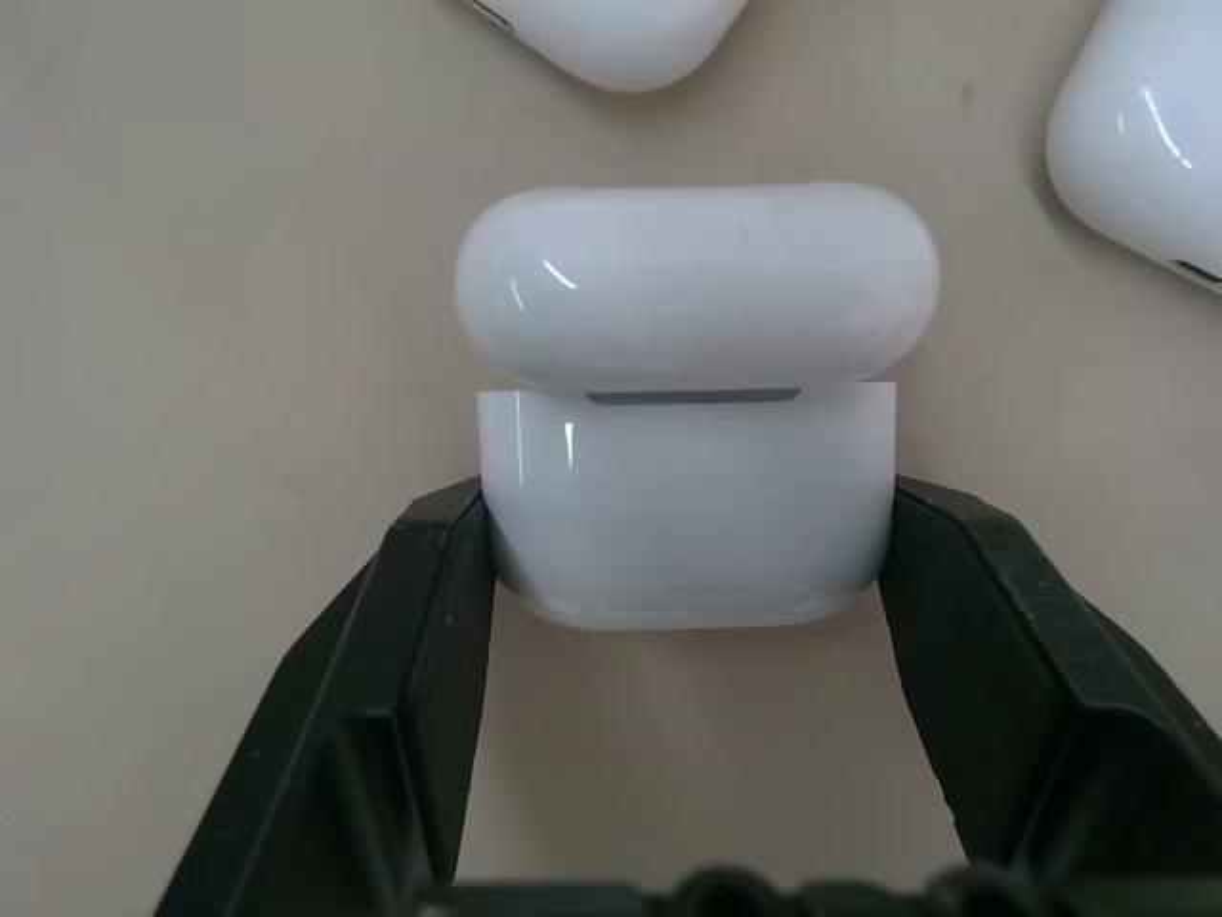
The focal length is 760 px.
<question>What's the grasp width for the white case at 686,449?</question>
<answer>approx. 47 millimeters</answer>
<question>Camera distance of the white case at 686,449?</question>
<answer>approx. 84 millimeters</answer>
